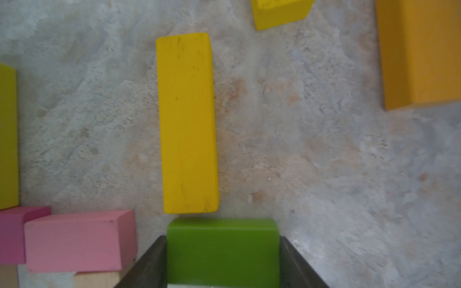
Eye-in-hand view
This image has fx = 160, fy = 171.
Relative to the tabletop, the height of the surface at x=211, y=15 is 0.000 m.
